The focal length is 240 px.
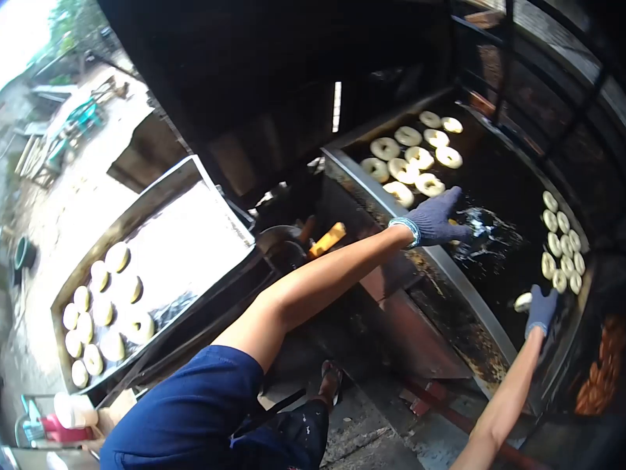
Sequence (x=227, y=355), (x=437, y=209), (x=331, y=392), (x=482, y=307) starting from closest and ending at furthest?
(x=227, y=355) < (x=437, y=209) < (x=482, y=307) < (x=331, y=392)

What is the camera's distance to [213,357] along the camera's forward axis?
18.9 centimetres

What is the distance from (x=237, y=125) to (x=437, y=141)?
2.588ft

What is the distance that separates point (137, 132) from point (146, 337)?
1.978 feet

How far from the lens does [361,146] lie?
0.72 m

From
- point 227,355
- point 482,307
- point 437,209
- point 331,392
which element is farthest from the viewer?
point 331,392

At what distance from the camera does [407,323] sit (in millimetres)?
822

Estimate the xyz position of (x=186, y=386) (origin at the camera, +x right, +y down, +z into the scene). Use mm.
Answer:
(-101, 124, 147)

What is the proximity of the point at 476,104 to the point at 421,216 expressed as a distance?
88.0 centimetres

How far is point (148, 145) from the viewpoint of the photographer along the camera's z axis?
2.035 feet

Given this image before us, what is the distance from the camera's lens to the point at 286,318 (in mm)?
280

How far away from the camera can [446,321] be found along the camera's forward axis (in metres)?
0.62

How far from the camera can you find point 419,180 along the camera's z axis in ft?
2.23

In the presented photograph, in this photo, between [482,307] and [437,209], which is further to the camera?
[482,307]

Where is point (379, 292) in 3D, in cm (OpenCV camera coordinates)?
(25.6, 21.8, 88.7)

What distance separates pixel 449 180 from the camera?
69.8 centimetres

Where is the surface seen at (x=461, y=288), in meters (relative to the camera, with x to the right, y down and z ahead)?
(0.365, 0.126, 0.495)

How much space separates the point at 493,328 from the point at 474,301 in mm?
97

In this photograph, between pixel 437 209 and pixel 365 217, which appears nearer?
pixel 437 209

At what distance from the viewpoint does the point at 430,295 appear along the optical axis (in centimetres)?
64.6

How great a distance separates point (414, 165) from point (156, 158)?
2.851 ft

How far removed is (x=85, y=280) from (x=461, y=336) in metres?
1.19

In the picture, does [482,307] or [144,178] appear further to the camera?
[144,178]
